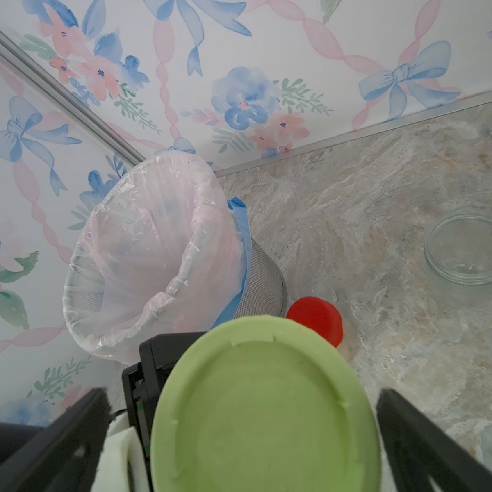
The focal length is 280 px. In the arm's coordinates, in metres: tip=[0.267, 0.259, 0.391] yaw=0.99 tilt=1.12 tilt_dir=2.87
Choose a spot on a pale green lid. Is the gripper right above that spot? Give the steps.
Pale green lid: pixel (265, 408)
Where the gripper would land: (253, 404)
Gap right in the image ≈ 0.003 m
Gap up in the image ≈ -0.001 m
Image right, in the arm's axes = (cos(yaw), sin(yaw)) = (cos(0.99), sin(0.99)) = (0.549, 0.836)
Image up, in the arm's axes = (-sin(yaw), cos(yaw)) = (-0.836, 0.549)
Move = gap right × image right + gap up × image up = 0.003 × (0.549, 0.836) + (-0.001) × (-0.836, 0.549) = (0.002, 0.002) m
New position = tip + move = (0.267, 0.259) + (0.002, 0.002) = (0.269, 0.261) m
Length of the move = √(0.002² + 0.002²) = 0.003 m
Lined up (within 0.02 m)? 0.003 < 0.02, so yes
